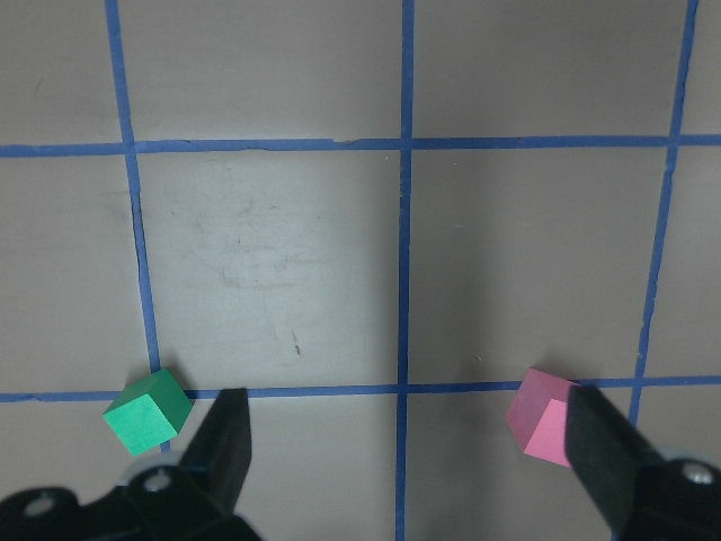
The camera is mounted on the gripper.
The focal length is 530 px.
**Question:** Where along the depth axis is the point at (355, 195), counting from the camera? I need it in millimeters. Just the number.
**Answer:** 471

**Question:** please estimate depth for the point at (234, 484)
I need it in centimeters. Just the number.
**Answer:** 12.9

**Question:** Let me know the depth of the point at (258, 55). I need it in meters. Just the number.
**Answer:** 0.436

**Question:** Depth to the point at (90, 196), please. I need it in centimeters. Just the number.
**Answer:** 46.2

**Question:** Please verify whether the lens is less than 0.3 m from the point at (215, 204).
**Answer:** No

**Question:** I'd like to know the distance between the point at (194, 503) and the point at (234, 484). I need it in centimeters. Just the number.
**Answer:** 3.8

